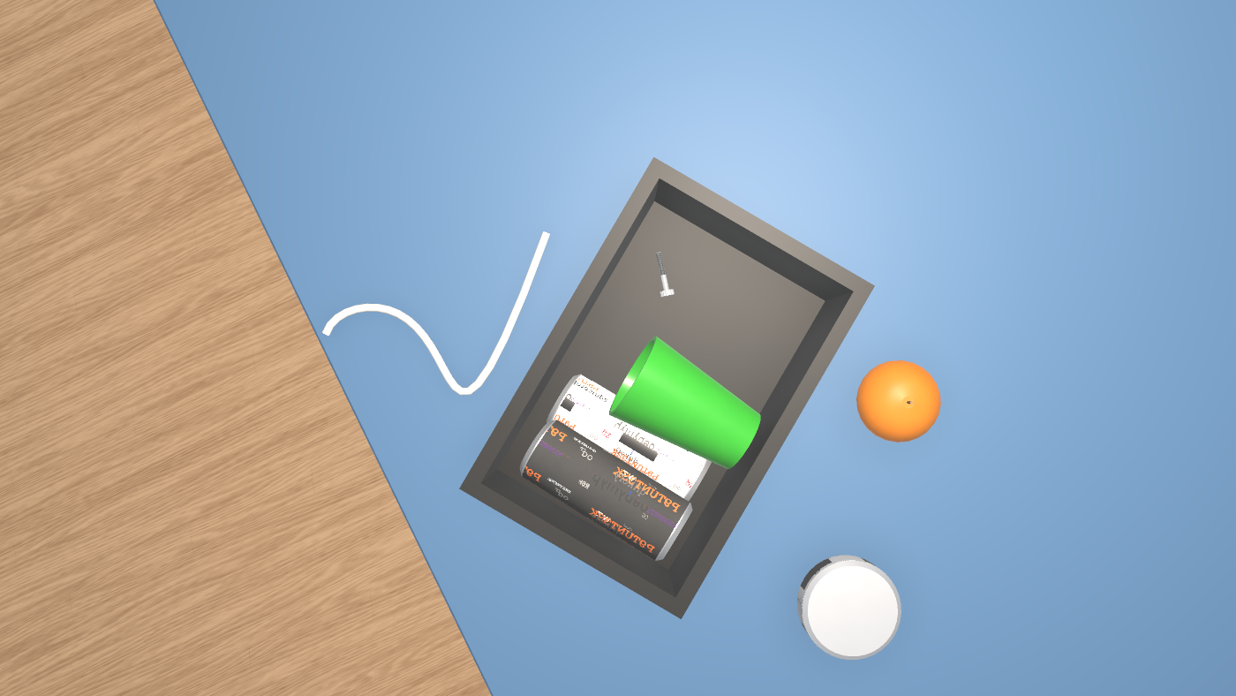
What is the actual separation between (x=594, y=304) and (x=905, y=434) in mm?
289

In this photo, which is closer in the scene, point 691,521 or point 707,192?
point 707,192

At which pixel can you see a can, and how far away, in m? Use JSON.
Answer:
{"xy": [626, 439], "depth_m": 0.880}

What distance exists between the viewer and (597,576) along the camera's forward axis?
96.6 cm

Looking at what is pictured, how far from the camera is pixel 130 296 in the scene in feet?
5.754

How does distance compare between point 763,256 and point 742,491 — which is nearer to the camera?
point 742,491

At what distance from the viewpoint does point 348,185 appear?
973mm

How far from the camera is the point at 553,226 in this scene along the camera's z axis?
972 mm

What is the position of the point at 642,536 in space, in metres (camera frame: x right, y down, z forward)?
(0.019, 0.145, 0.840)

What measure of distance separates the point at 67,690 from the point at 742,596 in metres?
1.299

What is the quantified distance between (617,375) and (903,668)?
1.186ft

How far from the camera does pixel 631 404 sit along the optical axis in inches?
33.01

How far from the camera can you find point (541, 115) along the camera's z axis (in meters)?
0.974

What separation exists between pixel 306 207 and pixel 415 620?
95.4cm

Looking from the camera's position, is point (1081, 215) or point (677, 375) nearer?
point (677, 375)

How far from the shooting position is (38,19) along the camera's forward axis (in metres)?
1.763

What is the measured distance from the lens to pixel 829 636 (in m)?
0.930

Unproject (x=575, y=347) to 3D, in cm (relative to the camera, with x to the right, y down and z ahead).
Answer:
(-3.8, 0.0, 96.7)
